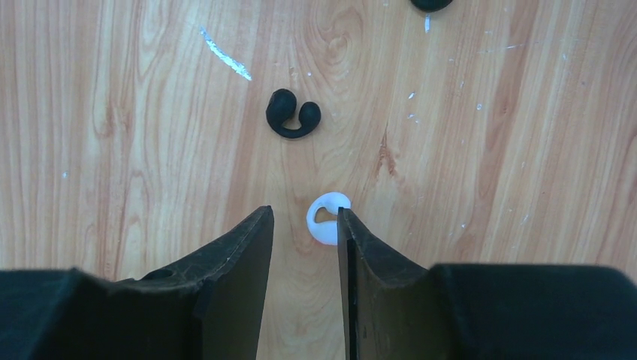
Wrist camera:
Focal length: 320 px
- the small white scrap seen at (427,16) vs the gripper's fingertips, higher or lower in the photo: higher
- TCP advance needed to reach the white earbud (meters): 0.012
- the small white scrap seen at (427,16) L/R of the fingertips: right
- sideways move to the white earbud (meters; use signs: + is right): 0.007
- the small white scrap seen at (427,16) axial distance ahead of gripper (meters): 0.092
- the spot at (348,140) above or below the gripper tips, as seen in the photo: above
